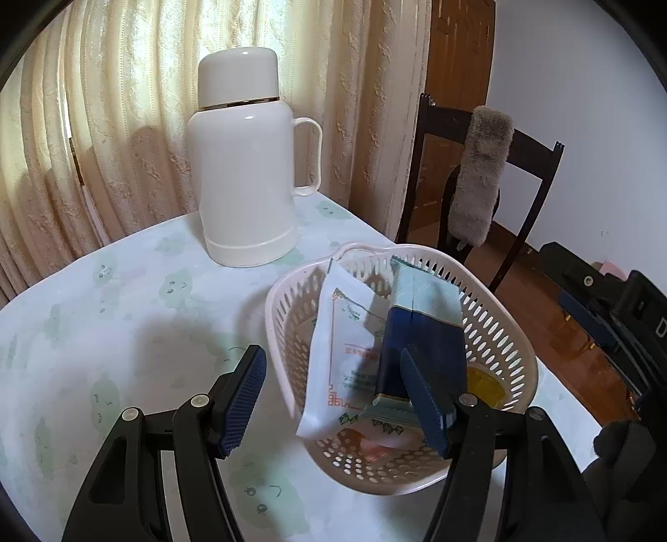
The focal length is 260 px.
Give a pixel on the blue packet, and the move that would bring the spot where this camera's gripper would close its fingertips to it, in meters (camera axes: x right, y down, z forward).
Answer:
(425, 334), offset (0.053, -0.006, 0.006)

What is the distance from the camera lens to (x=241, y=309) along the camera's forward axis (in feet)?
0.80

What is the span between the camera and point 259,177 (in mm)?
234

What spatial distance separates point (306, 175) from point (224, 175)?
2.538ft

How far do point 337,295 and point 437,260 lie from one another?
106 millimetres

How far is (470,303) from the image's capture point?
0.620 ft

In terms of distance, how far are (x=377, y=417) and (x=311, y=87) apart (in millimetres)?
927

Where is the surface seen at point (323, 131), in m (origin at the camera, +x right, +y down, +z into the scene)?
(-0.031, -0.554, 0.822)

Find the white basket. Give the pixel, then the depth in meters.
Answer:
(499, 334), 0.163 meters

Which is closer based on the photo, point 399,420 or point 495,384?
point 399,420

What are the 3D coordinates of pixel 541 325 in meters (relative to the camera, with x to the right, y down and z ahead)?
(1.321, 0.269, 1.201)

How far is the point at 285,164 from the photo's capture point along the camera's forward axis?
24.9cm

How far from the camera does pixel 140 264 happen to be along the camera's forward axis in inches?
11.02

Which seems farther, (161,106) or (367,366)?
(161,106)

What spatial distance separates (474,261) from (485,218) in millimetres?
1203

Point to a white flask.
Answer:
(246, 166)

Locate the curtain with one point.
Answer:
(124, 104)

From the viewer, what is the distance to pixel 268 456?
0.480 feet

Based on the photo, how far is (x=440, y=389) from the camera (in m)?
0.08

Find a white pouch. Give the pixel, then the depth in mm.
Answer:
(342,334), 138 mm

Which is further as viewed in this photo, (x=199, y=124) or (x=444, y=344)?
(x=199, y=124)

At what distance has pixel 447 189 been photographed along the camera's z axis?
61.2cm
